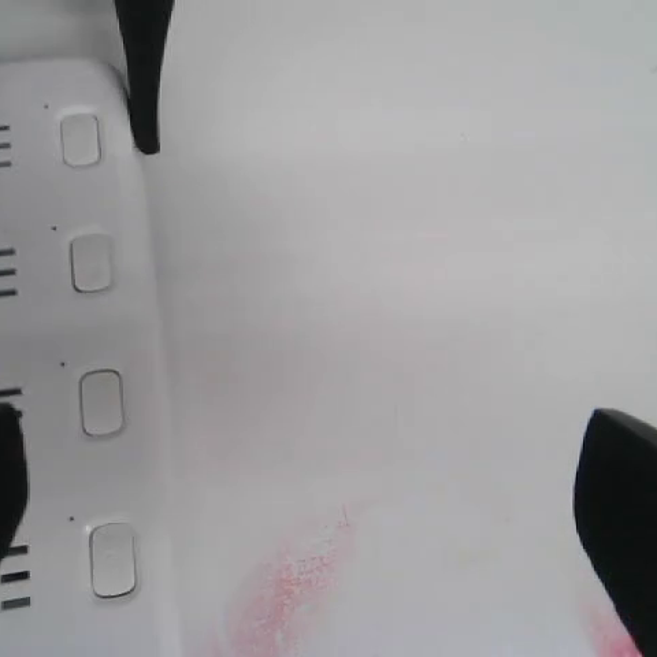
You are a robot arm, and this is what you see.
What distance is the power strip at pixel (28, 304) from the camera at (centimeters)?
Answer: 20.1
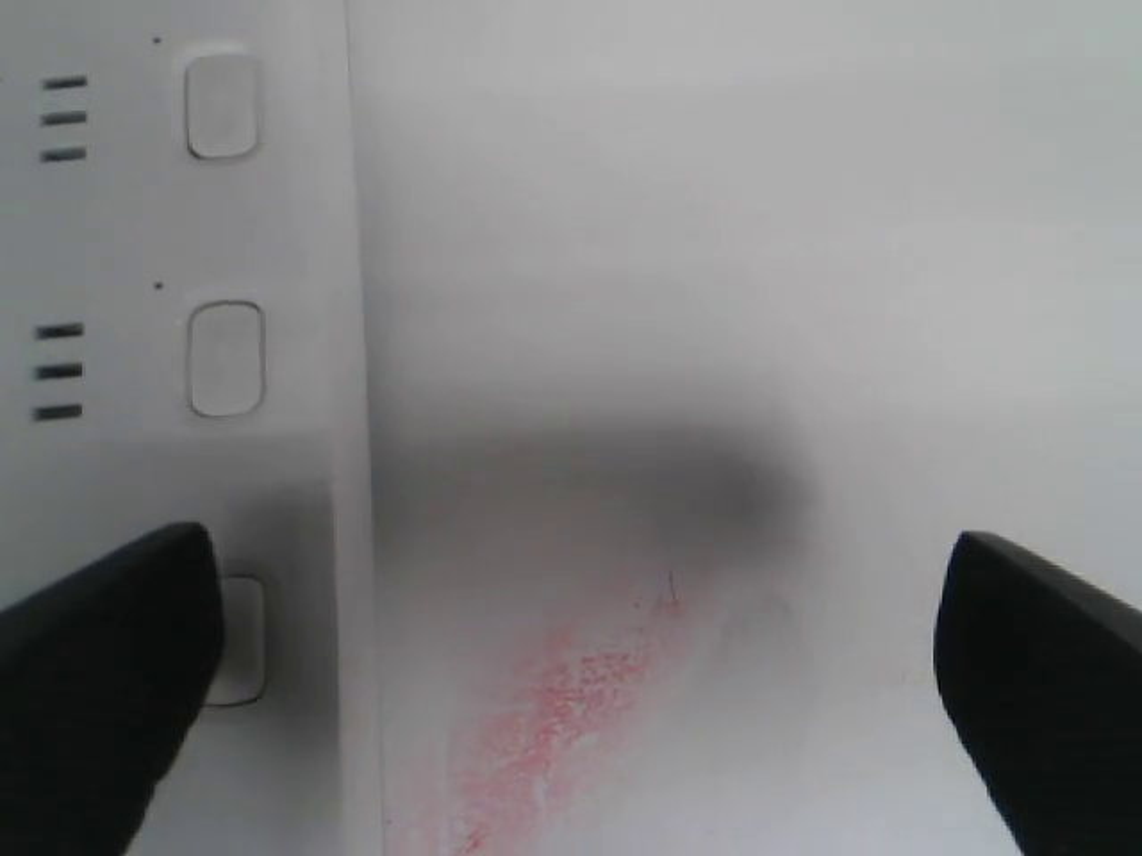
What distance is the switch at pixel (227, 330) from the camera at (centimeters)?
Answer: 13.2
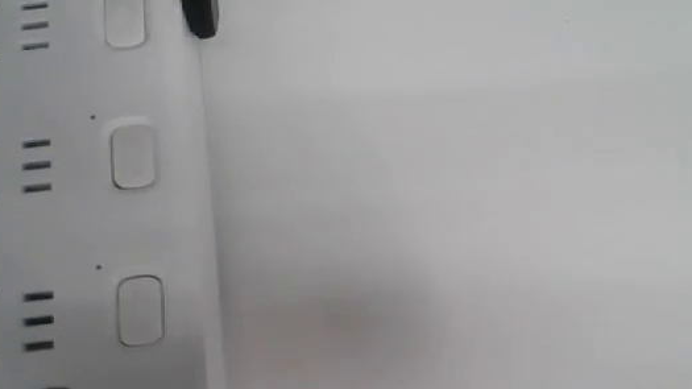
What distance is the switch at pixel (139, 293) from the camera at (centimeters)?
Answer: 16.6
